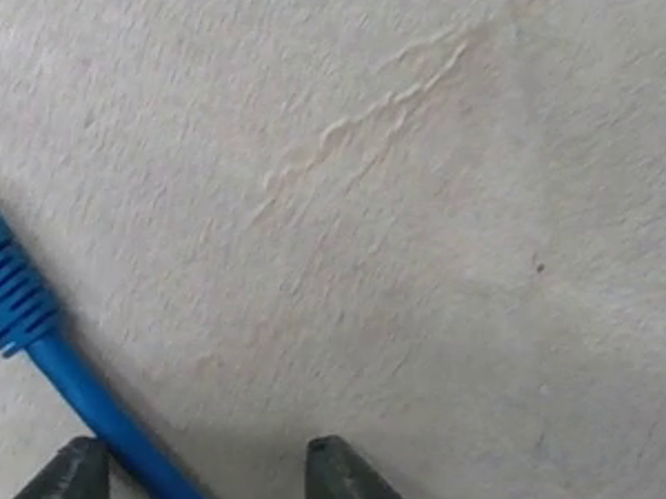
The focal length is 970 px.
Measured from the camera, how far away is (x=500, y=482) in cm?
15.2

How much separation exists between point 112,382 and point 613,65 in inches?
3.41

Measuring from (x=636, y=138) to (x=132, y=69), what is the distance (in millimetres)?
72

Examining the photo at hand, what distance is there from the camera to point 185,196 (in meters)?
0.144

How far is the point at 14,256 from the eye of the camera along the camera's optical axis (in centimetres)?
14.1

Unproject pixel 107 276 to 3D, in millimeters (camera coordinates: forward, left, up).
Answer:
(146, 35, -4)

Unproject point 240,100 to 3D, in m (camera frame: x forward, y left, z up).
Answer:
(0.141, 0.014, 0.021)

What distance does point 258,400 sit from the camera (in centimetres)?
14.9

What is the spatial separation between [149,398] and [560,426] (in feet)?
0.209

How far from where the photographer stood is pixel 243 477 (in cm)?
15.1

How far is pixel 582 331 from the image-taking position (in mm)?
148

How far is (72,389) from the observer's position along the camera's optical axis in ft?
0.473

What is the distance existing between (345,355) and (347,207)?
0.074 ft

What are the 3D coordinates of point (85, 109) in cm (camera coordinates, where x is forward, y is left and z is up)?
(14.1, 3.7, 2.1)

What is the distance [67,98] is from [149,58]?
0.53 inches

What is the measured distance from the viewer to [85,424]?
0.150 m

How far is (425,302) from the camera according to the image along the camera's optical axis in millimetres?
147

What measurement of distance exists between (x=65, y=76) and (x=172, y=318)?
0.128ft
